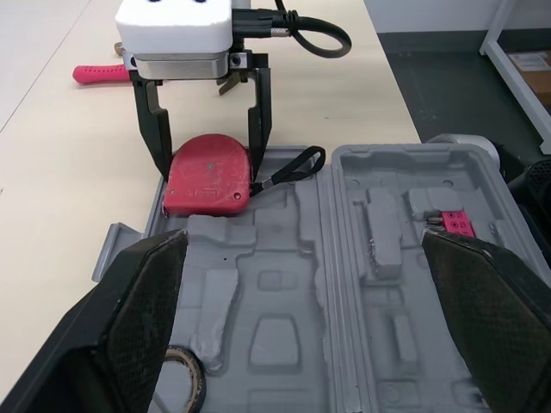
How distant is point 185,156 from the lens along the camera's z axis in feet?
0.784

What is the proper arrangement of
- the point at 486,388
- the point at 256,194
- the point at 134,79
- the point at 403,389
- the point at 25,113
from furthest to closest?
1. the point at 25,113
2. the point at 256,194
3. the point at 134,79
4. the point at 403,389
5. the point at 486,388

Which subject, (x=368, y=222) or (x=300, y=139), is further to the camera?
(x=300, y=139)

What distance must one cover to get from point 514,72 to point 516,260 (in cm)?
155.2

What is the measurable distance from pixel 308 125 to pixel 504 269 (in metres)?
0.249

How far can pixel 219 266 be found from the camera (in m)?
0.216

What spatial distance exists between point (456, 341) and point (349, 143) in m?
0.220

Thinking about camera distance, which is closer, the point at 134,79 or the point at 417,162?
the point at 134,79

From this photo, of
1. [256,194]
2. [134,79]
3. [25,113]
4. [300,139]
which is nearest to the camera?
[134,79]

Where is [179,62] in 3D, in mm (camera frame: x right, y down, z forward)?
(-48, -72, 167)

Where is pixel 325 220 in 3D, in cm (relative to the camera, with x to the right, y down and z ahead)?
(3.2, 0.9, 22.5)

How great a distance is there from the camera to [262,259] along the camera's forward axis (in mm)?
220

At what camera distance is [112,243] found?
206 millimetres

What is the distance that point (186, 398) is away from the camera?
172 millimetres

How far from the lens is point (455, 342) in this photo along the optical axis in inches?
3.32

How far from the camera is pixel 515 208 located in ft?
0.710

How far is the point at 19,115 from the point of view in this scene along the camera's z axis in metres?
0.335

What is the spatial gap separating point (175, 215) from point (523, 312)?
21.0cm

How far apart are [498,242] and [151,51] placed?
22.6 cm

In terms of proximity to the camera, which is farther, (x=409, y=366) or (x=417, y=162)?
(x=417, y=162)

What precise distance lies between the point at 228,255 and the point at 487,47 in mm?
1627

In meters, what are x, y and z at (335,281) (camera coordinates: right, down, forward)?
(0.034, 0.044, 0.201)

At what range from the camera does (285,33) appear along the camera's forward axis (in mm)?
190
